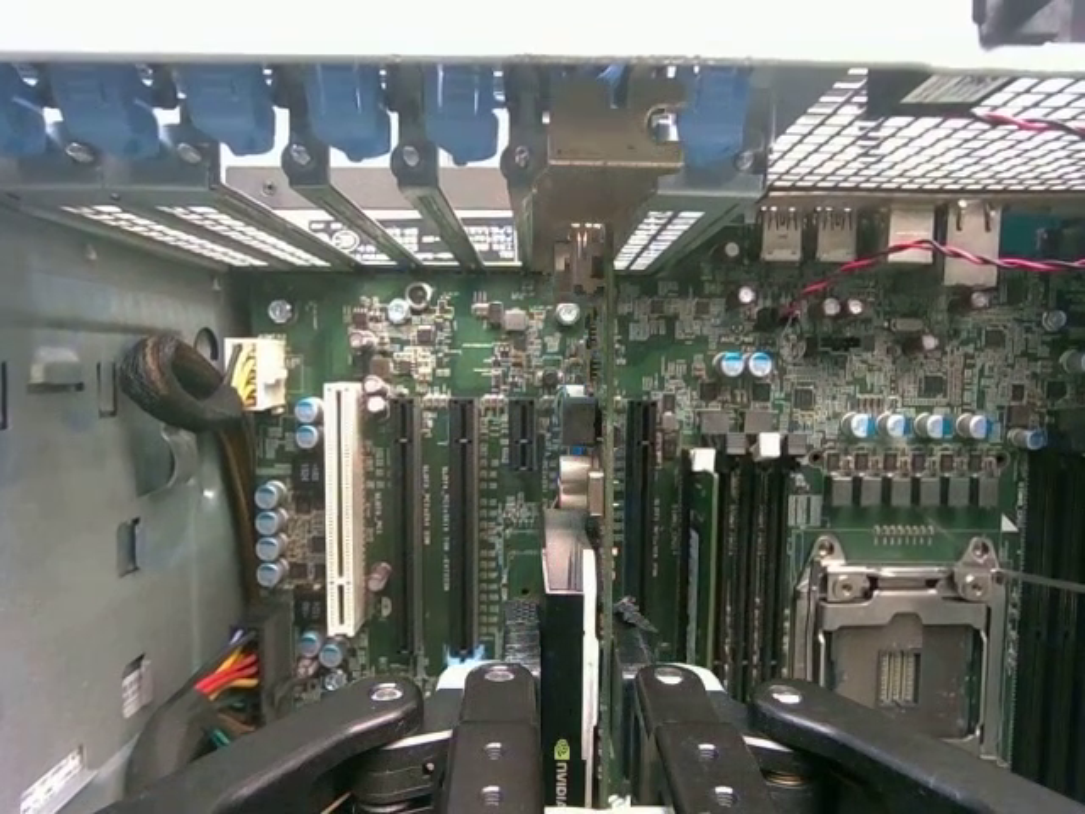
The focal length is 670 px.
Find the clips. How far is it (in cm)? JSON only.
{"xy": [348, 105], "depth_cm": 10.7}
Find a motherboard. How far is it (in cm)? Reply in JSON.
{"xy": [509, 365], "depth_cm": 23.4}
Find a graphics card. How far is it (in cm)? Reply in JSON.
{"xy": [567, 653], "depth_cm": 12.4}
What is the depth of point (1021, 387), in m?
0.234
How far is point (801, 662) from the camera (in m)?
0.237
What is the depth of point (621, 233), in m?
0.158
